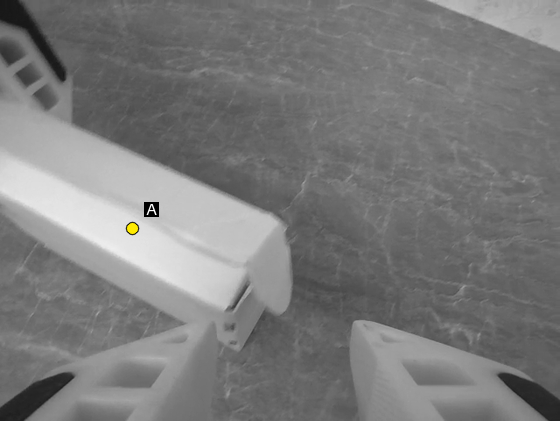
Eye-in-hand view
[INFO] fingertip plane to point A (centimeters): 4.4
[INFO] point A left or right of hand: left
